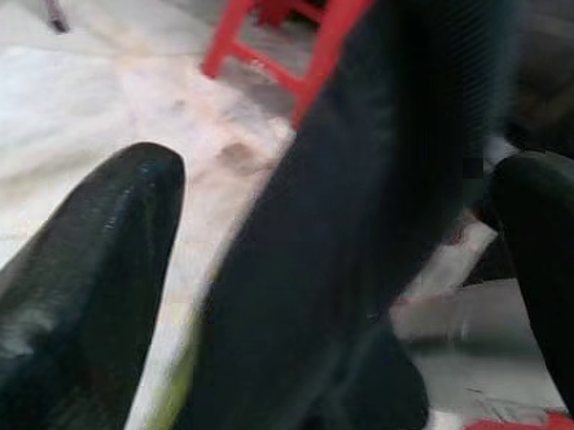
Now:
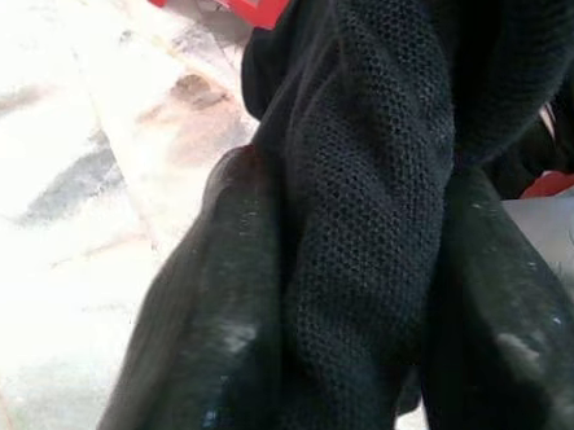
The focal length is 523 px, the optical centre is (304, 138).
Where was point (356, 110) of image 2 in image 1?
moved
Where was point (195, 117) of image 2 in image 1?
[237, 183]
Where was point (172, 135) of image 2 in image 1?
[215, 199]
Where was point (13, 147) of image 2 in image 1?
hidden
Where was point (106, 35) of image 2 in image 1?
[161, 104]
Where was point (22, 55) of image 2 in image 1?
[85, 119]
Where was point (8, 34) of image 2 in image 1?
[74, 99]
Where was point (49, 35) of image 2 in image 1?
[110, 102]
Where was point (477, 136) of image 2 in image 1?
on the gripper
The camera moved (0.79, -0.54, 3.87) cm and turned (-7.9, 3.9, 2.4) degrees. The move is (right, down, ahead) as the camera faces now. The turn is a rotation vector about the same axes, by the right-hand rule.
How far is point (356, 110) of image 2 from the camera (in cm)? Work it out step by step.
Same point in image 1: it moved, so can't triangulate
Estimated depth ≈ 6.2 cm
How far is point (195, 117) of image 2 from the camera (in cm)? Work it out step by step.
Same point in image 1: (237, 183)
Lens distortion: small
With the camera's turn undone = (237, 183) rotated by (7.9, -3.9, -2.4) degrees = (201, 114)
Parallax in x = 201 − 195 = 6 px, too small to triangulate
Estimated depth ≈ 107.2 cm
